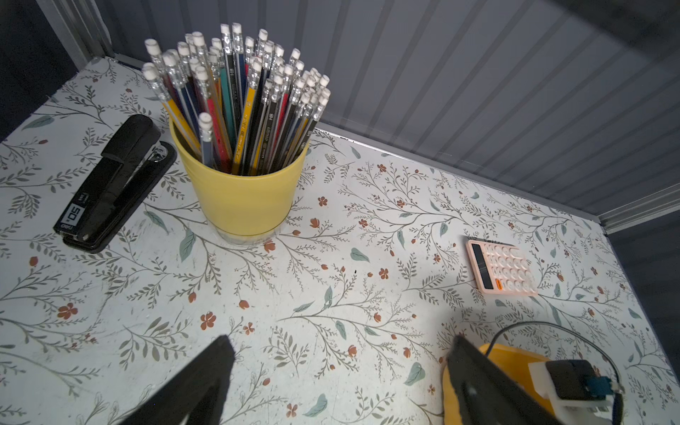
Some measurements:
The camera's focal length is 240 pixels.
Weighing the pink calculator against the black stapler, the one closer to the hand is the black stapler.
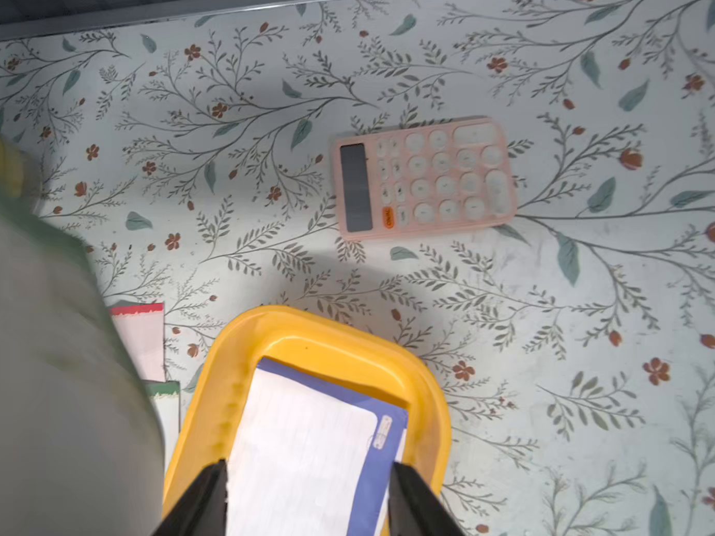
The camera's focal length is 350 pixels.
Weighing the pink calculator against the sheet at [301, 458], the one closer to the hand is the sheet.
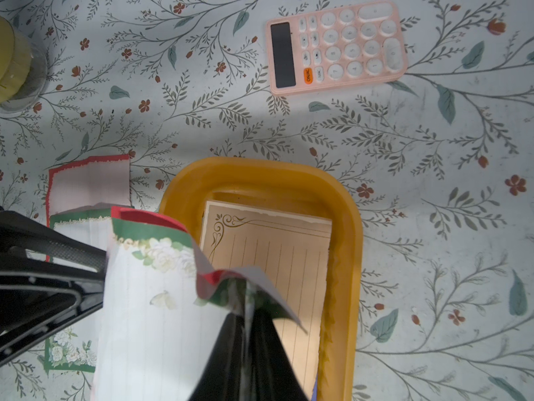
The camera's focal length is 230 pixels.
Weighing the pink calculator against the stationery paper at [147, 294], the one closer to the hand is the stationery paper.
